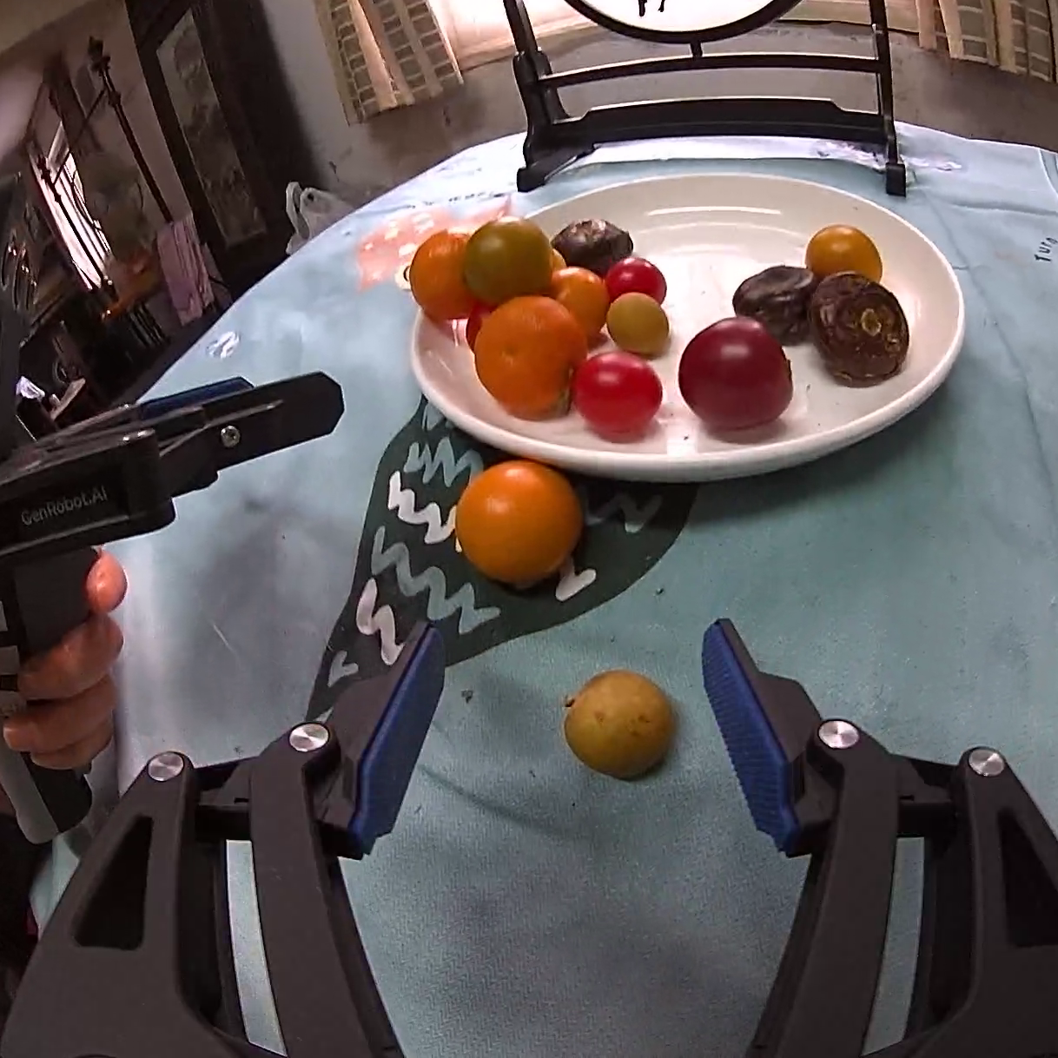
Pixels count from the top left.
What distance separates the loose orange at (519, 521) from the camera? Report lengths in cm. The loose orange at (519, 521) sits about 15.4 centimeters away.
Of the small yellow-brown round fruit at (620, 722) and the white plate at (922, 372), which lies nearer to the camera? Should be the small yellow-brown round fruit.
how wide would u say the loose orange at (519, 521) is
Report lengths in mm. It's about 38 millimeters across.
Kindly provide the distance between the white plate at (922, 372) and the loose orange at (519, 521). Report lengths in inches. roughly 5.7 inches
